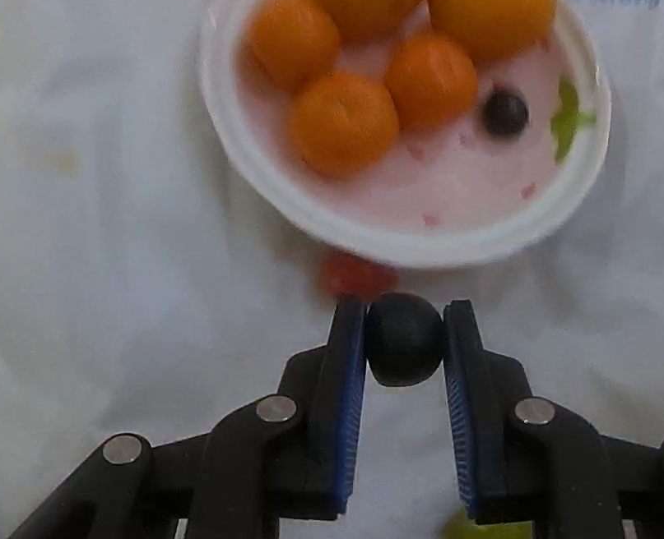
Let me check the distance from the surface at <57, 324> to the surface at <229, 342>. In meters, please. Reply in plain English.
The surface at <57, 324> and the surface at <229, 342> sit about 0.072 m from each other.
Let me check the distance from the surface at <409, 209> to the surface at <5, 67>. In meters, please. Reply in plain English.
The surface at <409, 209> and the surface at <5, 67> are 0.205 m apart.
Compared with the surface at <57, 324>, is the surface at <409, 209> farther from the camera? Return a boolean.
True
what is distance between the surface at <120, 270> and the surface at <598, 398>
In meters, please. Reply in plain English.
Taking depth into account, the surface at <120, 270> and the surface at <598, 398> are 0.209 m apart.
